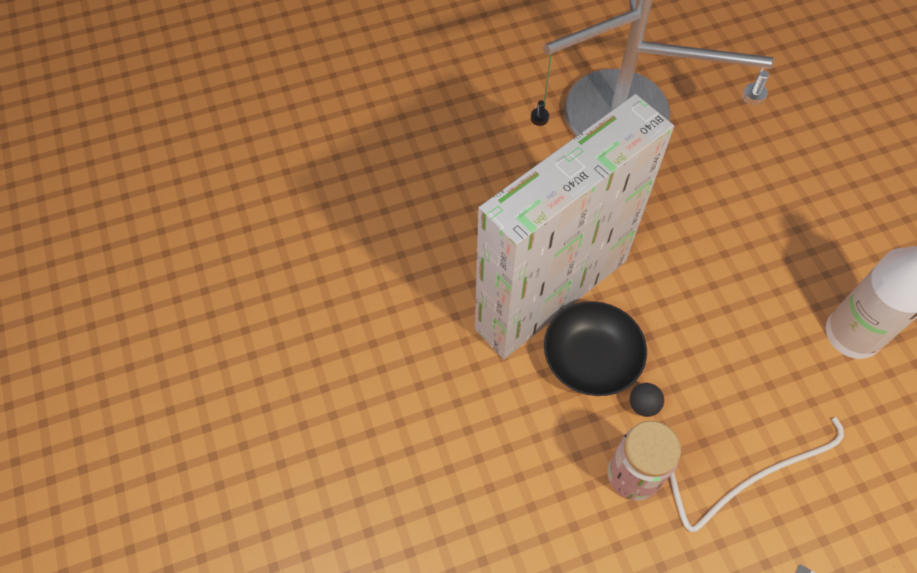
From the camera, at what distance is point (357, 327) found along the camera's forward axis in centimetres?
103.1

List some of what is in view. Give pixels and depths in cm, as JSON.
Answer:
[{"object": "bolt", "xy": [539, 114], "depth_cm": 106.1}]

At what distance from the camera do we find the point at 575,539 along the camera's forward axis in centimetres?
91.1

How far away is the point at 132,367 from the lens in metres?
1.008

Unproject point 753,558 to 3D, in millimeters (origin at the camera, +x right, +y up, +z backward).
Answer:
(321, -296, -901)

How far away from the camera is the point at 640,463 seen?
83.7 cm

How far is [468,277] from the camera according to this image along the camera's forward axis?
106.3cm

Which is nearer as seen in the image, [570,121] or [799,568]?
[799,568]

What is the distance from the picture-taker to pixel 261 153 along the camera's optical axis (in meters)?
1.155

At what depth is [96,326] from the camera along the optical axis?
1.033 m

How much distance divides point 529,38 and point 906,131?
553 mm

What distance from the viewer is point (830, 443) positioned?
3.130 feet

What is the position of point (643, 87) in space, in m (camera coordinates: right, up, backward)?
(0.266, 0.286, -1.188)

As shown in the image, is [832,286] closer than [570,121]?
Yes

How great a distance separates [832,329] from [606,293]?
0.899 ft

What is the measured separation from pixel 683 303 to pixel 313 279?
0.472 metres

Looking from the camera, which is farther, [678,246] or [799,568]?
[678,246]

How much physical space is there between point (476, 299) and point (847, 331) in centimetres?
44.1
